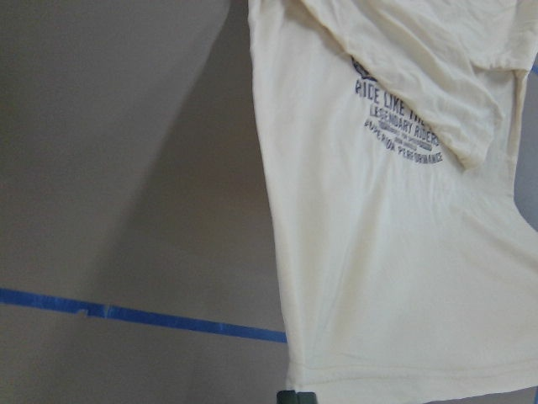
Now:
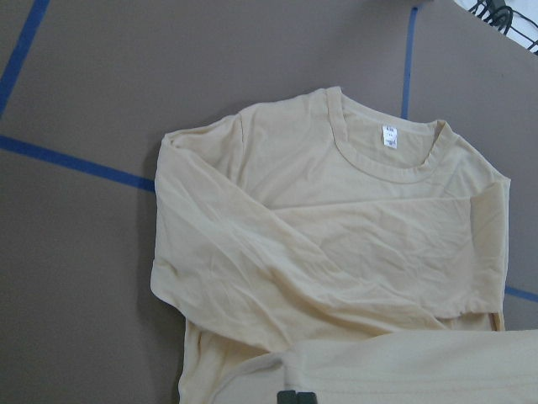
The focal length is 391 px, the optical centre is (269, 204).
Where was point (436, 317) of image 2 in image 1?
[469, 60]
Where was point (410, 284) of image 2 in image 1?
[452, 21]
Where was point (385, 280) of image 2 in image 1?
[431, 8]
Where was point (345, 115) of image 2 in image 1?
out of view
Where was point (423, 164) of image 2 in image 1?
out of view
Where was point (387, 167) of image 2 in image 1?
out of view
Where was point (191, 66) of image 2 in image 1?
out of view
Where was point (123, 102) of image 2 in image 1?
out of view
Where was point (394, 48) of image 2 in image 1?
out of view
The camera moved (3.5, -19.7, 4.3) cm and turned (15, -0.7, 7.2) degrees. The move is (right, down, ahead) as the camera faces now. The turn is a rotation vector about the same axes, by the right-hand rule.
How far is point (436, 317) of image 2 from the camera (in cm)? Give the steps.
Same point in image 1: (469, 60)
Lens distortion: small
Corrected for the turn = (469, 60) rotated by (-15, 0.7, -7.2) degrees = (449, 145)
Shift in y = 145 - 317 = -172 px
Pixels from centre = 145 - 204 = -59 px
Depth = (focal length * move down - pixels from centre * move ahead) / shift = (391 * (-19.7) - (-59) * 4.3) / (-172) = (-7702.7 - (-253.7)) / (-172) = -7449 / (-172) = 43.3 cm
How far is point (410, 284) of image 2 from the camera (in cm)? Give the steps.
Same point in image 1: (452, 21)
Lens distortion: small
Corrected for the turn = (452, 21) rotated by (-15, 0.7, -7.2) degrees = (425, 114)
Shift in y = 114 - 284 = -170 px
Pixels from centre = 114 - 204 = -90 px
Depth = (focal length * move down - pixels from centre * move ahead) / shift = (391 * (-19.7) - (-90) * 4.3) / (-170) = (-7702.7 - (-387)) / (-170) = -7315.7 / (-170) = 43.0 cm
